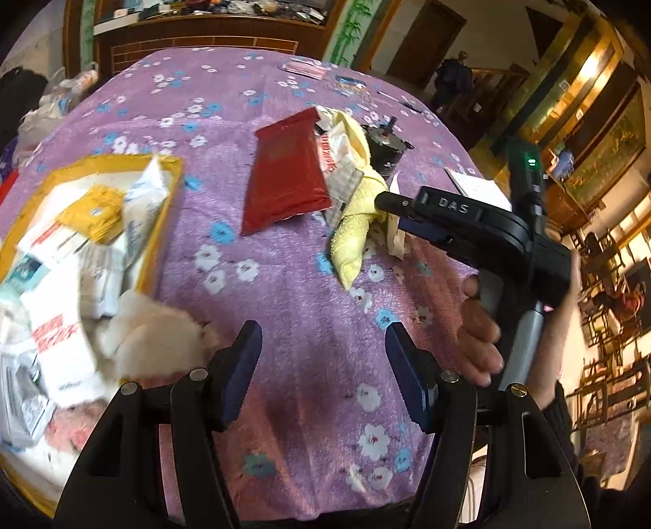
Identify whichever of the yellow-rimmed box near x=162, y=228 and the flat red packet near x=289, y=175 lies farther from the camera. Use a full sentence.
Of the two, the yellow-rimmed box near x=162, y=228 and the flat red packet near x=289, y=175, the farther is the flat red packet.
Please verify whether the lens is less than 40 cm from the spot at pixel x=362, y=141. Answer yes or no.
yes
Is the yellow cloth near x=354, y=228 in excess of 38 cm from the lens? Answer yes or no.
no
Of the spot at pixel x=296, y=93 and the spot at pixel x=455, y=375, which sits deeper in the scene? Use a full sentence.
Ranking the spot at pixel x=296, y=93 and the spot at pixel x=455, y=375 by depth, the farther comes out as the spot at pixel x=296, y=93.
